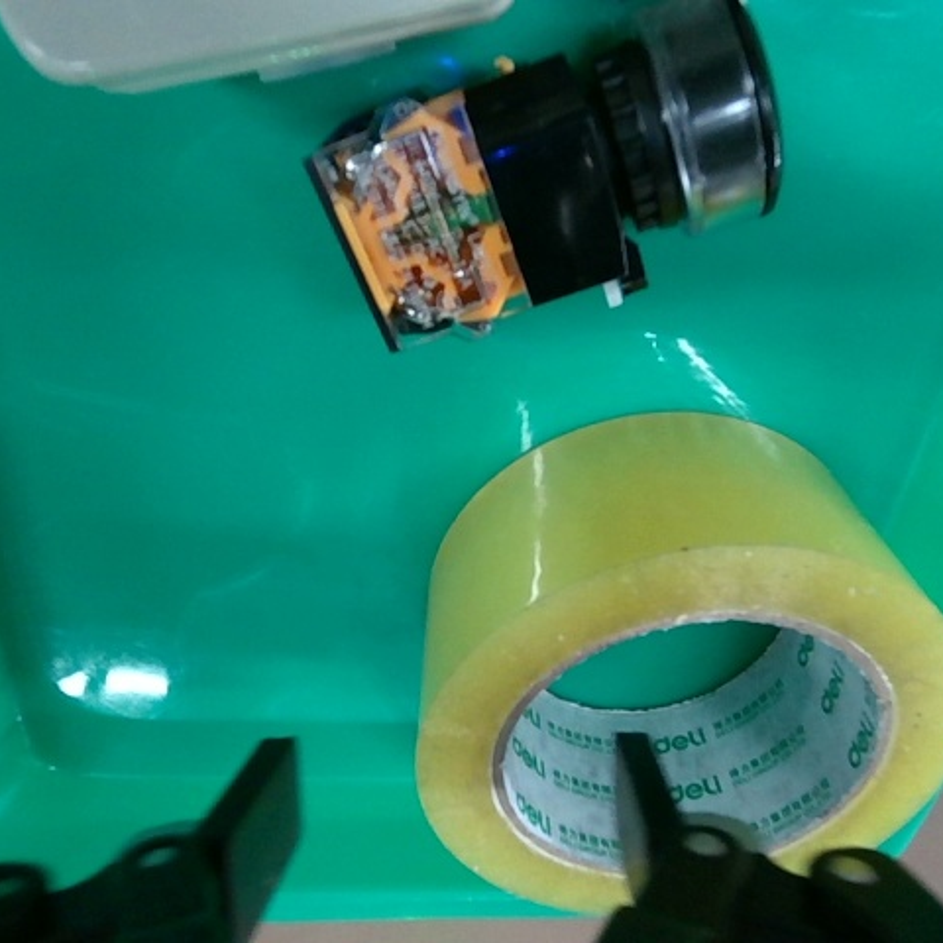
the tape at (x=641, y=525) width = 3.7 inches.
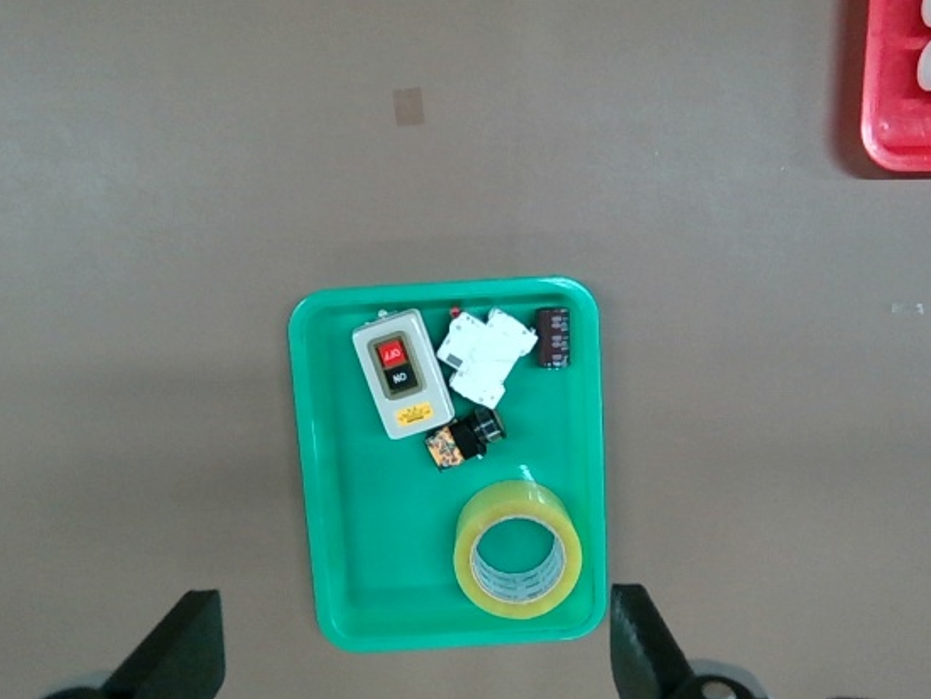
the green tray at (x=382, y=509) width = 10.4 inches.
